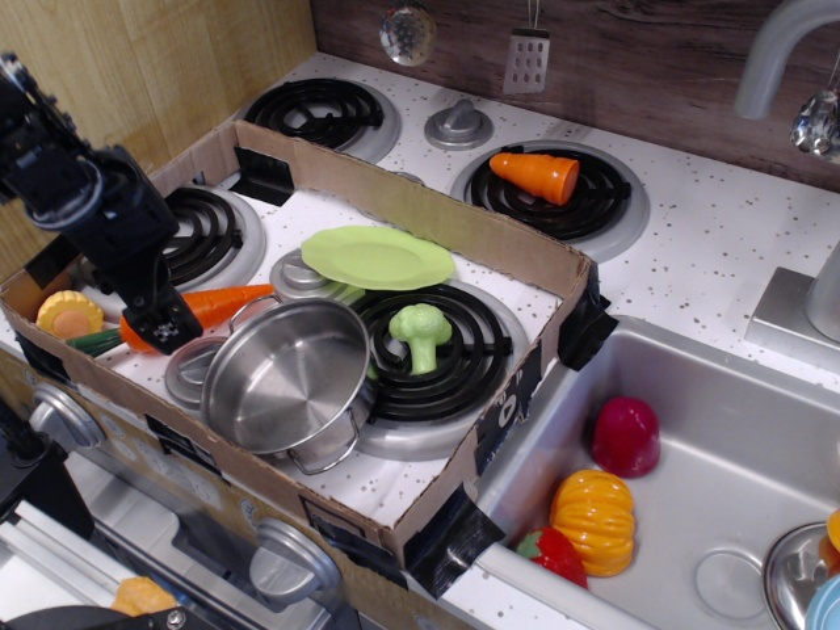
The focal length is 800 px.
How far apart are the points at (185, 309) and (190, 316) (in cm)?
0.6
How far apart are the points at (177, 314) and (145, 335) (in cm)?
2.0
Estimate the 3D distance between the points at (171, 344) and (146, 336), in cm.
3.1
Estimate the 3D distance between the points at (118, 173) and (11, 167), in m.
0.050
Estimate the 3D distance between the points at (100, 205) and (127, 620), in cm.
22.4
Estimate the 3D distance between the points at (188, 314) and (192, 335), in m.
0.030
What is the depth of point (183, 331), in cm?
45.2
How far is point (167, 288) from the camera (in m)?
0.422
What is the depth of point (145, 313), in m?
0.397
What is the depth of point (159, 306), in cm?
41.2
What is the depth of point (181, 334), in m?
0.453
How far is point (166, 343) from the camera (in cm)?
45.1
